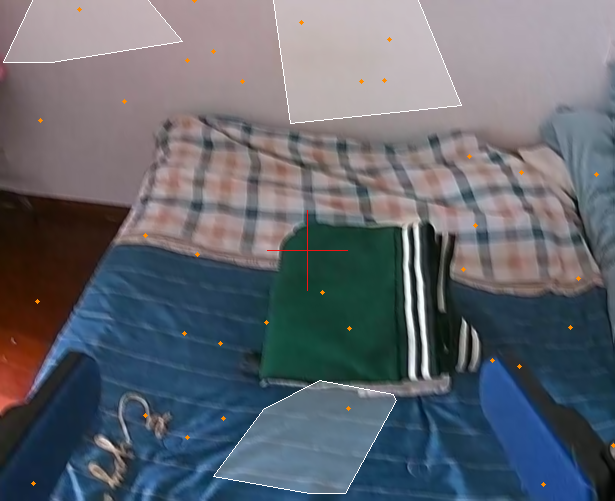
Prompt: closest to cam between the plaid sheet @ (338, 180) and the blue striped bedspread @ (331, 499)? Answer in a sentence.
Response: That's the blue striped bedspread.

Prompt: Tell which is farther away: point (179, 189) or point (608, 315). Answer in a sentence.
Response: Point (179, 189) is farther.

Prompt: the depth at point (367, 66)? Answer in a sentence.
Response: Point (367, 66) sits about 43.7 inches away.

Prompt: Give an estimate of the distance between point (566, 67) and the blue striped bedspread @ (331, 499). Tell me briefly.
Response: Around 44.3 inches, point to point.

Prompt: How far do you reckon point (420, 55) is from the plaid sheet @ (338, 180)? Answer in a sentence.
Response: I get 15.1 inches.

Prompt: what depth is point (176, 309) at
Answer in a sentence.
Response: The camera is 32.8 inches from point (176, 309).

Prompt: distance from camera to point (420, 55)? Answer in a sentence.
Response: Point (420, 55) sits about 41.9 inches away.

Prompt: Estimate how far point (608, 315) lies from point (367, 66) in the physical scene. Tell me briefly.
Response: Close to 32.9 inches.

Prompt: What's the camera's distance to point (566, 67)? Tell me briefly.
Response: Depth: 39.4 inches.

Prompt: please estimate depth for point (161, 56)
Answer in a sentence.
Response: I'd say 45.8 inches.

